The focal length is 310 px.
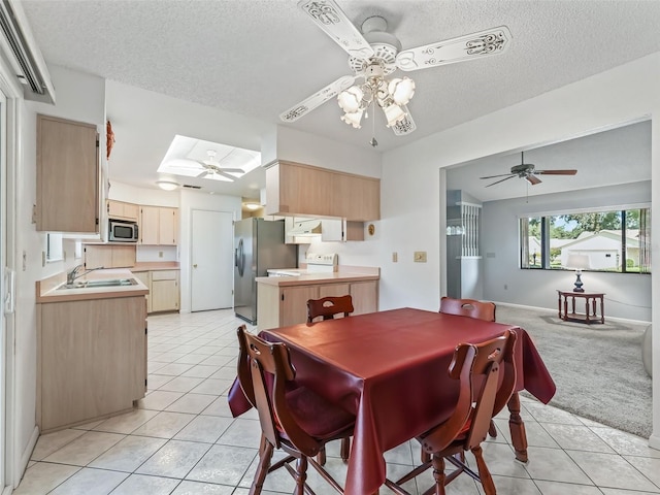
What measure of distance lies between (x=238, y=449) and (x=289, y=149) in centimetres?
248

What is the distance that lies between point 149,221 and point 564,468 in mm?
6355

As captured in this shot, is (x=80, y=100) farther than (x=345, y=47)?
Yes

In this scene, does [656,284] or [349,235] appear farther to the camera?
[349,235]

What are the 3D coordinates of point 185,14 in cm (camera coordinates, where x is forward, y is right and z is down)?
(153, -72, -116)

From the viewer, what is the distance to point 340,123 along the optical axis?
2902mm

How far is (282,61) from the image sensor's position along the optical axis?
1916 millimetres

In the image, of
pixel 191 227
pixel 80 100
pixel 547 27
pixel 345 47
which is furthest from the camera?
pixel 191 227

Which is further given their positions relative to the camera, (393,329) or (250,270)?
(250,270)

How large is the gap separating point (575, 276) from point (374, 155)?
488cm

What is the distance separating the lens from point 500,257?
684 cm

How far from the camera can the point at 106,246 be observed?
5348 mm

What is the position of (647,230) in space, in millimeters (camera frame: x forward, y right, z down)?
(5027, 5209, -280)

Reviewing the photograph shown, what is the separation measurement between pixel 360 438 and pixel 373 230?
2.95 meters

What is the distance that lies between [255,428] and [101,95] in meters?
2.50

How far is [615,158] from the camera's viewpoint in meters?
4.46

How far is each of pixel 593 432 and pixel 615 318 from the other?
4.53 meters

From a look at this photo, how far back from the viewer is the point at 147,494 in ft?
4.79

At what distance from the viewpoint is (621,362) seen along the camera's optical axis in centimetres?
324

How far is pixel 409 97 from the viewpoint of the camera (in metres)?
1.51

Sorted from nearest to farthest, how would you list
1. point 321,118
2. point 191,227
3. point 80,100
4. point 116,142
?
point 80,100 < point 321,118 < point 116,142 < point 191,227

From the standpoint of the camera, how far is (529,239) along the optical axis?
652cm

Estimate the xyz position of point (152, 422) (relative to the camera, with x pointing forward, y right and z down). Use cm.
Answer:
(209, -121, 119)
